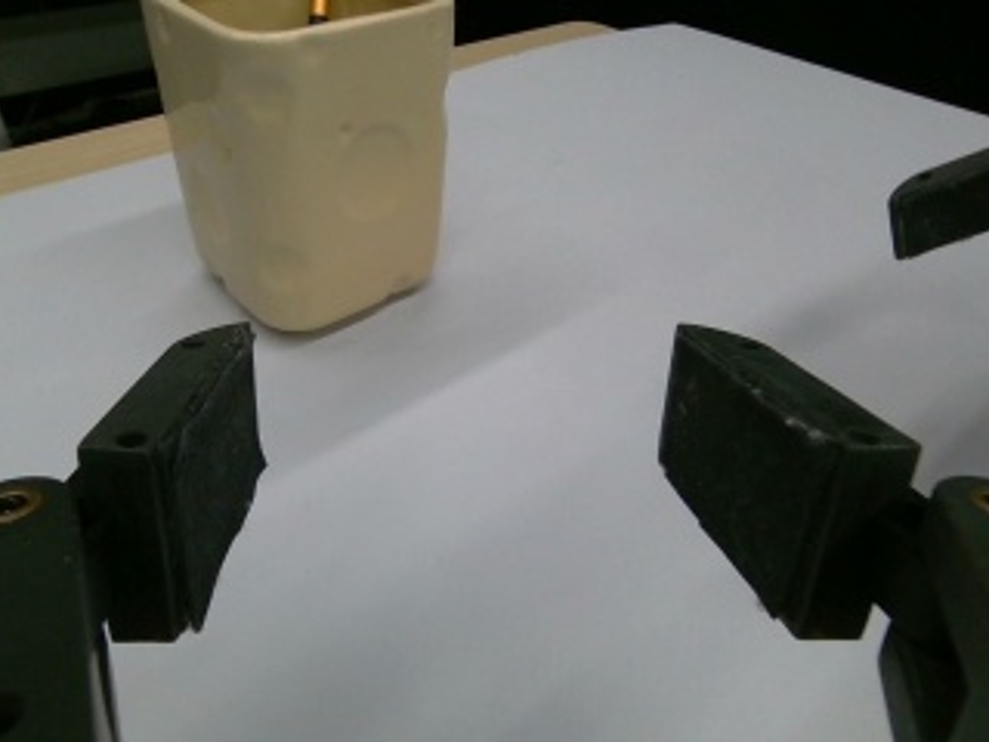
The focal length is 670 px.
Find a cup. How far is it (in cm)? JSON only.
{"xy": [301, 100], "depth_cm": 19.0}
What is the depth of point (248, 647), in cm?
16.8
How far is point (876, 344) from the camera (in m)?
0.264
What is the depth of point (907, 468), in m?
0.071
